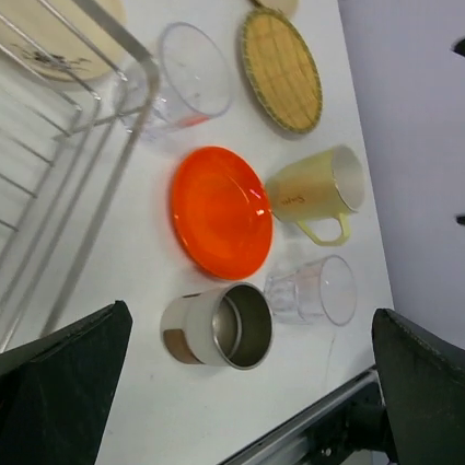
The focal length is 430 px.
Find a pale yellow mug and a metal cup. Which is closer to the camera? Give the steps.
Pale yellow mug: pixel (320, 187), depth: about 49.4 cm
Metal cup: pixel (225, 318), depth: about 43.6 cm
Compare the depths: 43.6 < 49.4
Closer: metal cup
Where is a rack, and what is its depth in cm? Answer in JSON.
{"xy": [23, 151], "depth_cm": 33.4}
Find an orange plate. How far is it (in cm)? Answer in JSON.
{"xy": [220, 207], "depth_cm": 48.4}
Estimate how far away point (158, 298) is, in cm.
41.2
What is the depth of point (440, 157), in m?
0.776
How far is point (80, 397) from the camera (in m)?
0.111
